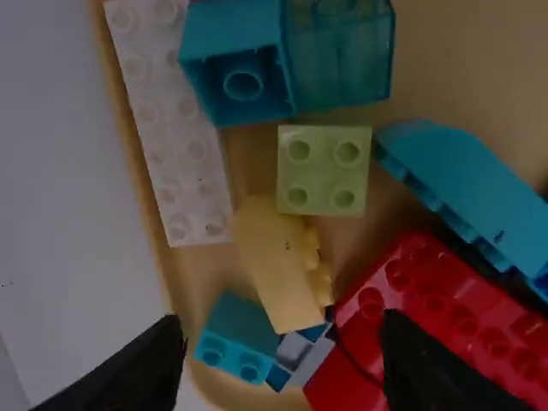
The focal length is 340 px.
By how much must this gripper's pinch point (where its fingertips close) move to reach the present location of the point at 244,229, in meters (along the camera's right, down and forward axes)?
(-0.014, -0.027, 0.025)

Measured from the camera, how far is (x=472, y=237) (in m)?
0.110

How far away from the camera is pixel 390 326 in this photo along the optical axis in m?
0.088

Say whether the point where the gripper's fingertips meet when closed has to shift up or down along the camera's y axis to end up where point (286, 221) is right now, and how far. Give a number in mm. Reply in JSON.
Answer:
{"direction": "up", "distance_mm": 30}

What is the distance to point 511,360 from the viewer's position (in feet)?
0.403

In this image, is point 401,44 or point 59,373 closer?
point 401,44

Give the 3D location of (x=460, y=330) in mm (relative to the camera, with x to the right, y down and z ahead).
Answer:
(65, 44, 121)

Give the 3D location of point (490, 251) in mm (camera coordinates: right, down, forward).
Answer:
(70, 14, 112)

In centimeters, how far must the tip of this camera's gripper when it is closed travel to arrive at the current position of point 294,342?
6.0

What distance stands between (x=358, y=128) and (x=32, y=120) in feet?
0.472

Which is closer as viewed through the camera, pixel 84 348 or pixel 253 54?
pixel 253 54

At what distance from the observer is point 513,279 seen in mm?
119

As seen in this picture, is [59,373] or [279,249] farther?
[59,373]

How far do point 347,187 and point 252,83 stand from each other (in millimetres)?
49

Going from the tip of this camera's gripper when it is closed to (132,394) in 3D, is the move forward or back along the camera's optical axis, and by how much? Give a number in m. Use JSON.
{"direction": "back", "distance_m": 0.030}

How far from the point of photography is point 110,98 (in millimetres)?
136

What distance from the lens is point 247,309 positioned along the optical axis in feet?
0.503

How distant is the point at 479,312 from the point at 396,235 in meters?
0.041

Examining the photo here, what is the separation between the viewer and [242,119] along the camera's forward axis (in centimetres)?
12.0

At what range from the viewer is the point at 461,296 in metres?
0.117

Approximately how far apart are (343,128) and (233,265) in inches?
3.20

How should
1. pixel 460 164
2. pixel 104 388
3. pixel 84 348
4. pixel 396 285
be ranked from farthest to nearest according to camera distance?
1. pixel 84 348
2. pixel 396 285
3. pixel 460 164
4. pixel 104 388

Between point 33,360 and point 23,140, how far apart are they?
12.9 cm

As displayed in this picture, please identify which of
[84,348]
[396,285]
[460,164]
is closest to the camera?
[460,164]

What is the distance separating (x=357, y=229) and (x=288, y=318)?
0.046 m

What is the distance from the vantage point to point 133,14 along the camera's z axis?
122mm

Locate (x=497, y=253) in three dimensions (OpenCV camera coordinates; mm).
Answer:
(72, 15, 111)
